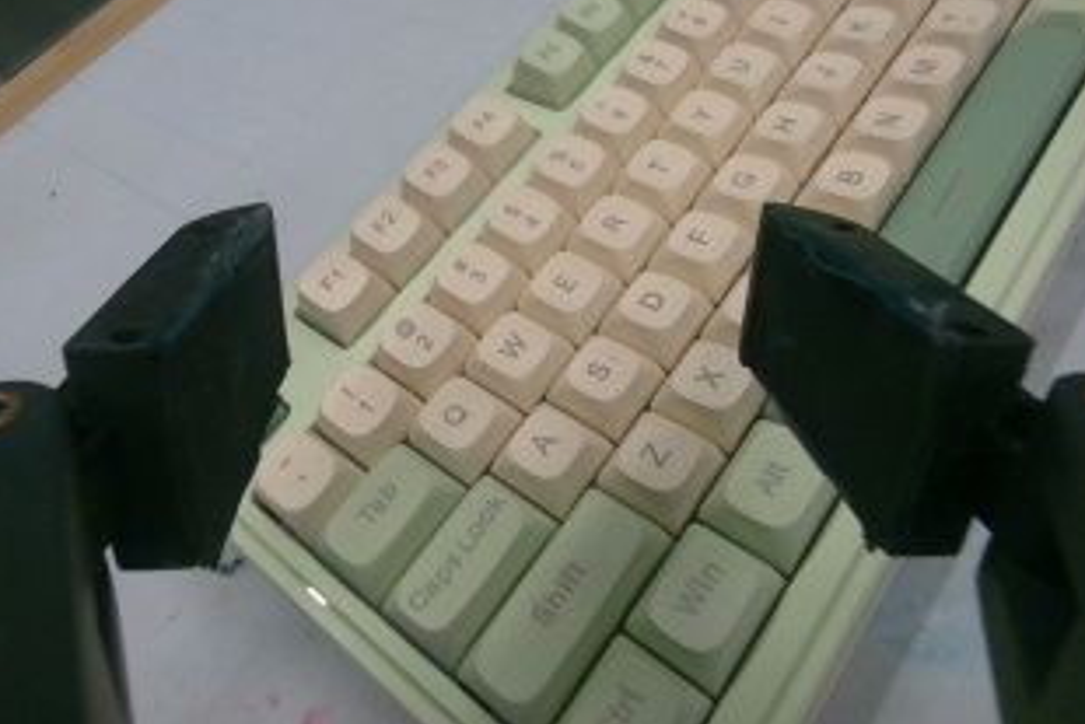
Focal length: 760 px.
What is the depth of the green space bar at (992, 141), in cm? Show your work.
Real span ≈ 1.6 cm
Edge pixels: (958, 120), (1029, 164)
Span in pixels = √((1029 − 958)² + (164 − 120)²) = 84 px
Distance = focal length × real span ÷ span in pixels = 760 × 1.6 ÷ 84 = 14.5 cm
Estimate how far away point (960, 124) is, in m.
0.163
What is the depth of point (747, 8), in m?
0.200
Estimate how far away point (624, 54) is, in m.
0.208
